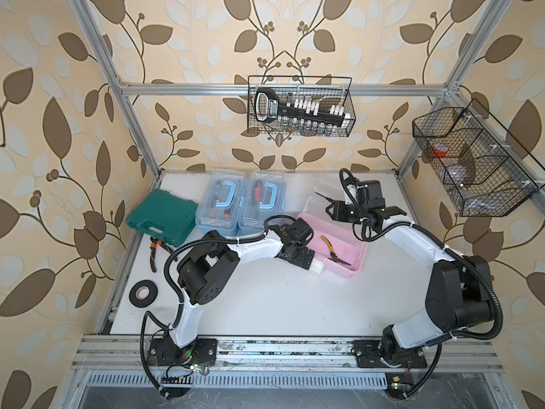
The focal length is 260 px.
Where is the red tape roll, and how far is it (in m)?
(438, 149), 0.820 m
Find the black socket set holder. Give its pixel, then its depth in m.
(268, 109), 0.880 m
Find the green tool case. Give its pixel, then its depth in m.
(171, 218), 1.004 m
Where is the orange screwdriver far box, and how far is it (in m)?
(257, 191), 1.058 m
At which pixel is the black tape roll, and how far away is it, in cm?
(152, 297), 85.9 cm
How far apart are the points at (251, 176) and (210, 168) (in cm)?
27.7
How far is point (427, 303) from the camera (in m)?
0.496
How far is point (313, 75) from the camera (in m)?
0.909
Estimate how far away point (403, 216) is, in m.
0.627
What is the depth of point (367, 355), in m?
0.742
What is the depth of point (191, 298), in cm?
52.0
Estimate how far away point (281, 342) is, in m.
0.776
